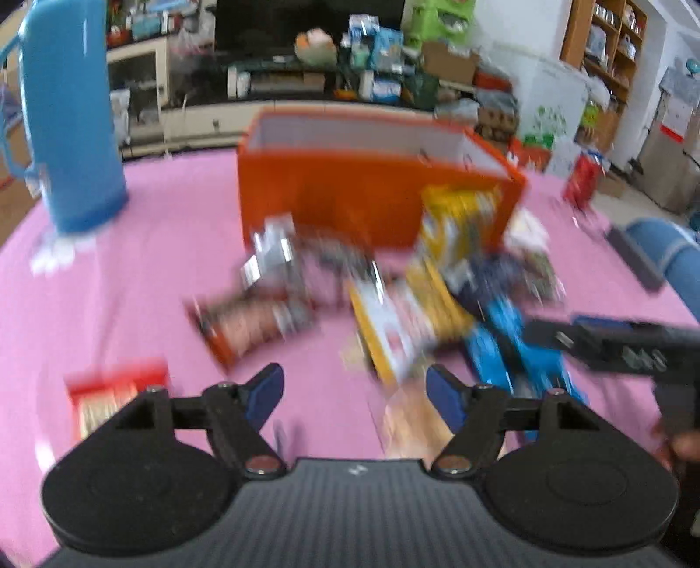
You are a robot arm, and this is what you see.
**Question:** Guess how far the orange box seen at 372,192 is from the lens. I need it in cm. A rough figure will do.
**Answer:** 27

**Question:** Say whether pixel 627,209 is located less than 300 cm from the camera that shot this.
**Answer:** yes

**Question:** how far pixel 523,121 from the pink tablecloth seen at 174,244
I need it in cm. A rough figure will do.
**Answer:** 191

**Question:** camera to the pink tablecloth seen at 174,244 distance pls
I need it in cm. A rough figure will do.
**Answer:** 29

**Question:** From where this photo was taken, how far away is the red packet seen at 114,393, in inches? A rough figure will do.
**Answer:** 6

